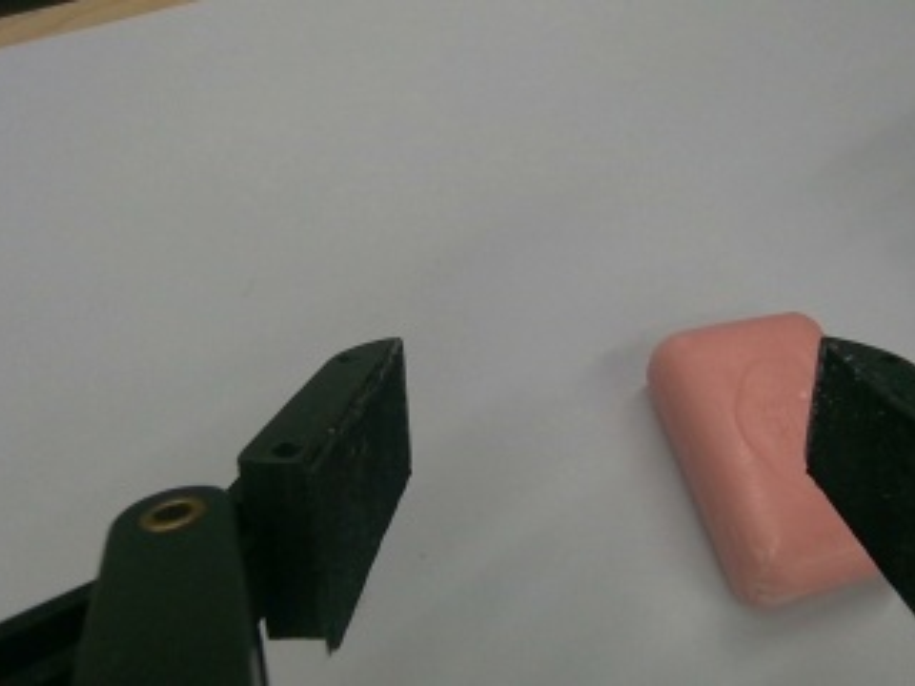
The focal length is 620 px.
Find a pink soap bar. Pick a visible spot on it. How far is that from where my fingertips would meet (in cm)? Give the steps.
Where the fingertips would meet: pixel (599, 378), depth ≈ 11.2 cm
Pink soap bar: pixel (730, 370), depth ≈ 17.1 cm
Ahead = object depth − fingertip depth = 17.1 − 11.2 = 5.9 cm
Right of the fingertips ≈ 4.2 cm
Down from the fingertips ≈ 0.1 cm
Straight-line distance = √(ahead² + right² + down²) = √(5.9² + 4.2² + 0.1²) = 7.2 cm
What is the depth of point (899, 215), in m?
0.253
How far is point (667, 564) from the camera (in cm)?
16.6
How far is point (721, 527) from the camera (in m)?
0.157
